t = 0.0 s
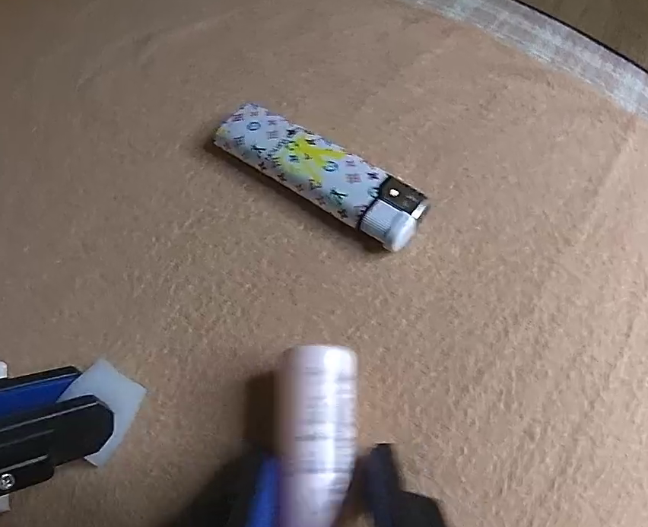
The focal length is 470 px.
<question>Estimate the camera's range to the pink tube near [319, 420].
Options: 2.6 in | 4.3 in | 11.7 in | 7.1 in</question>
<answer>4.3 in</answer>
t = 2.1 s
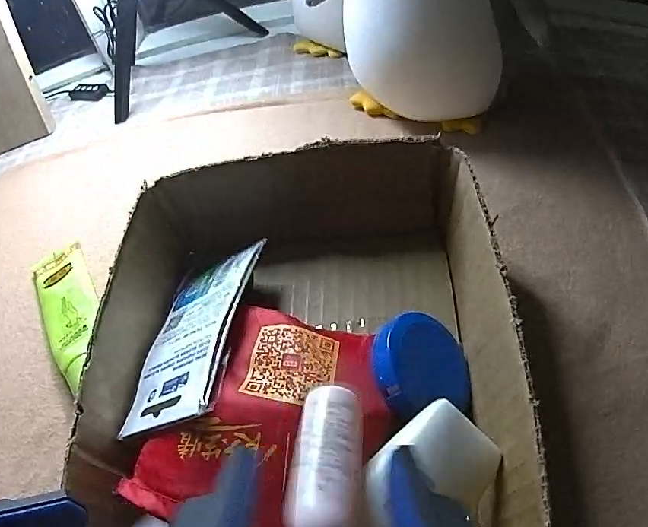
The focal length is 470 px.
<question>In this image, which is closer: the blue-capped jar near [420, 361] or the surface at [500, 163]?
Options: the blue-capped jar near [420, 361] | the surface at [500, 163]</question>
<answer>the blue-capped jar near [420, 361]</answer>
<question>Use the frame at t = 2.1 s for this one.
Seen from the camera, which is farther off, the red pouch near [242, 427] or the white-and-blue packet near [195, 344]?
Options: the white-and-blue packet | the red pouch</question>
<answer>the white-and-blue packet</answer>
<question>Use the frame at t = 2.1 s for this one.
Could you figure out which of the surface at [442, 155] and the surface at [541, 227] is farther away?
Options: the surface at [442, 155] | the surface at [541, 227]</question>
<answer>the surface at [541, 227]</answer>
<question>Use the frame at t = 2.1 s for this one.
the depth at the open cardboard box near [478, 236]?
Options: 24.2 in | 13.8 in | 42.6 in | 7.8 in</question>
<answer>7.8 in</answer>
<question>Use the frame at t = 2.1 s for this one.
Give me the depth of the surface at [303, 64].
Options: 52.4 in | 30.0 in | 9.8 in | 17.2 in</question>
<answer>17.2 in</answer>
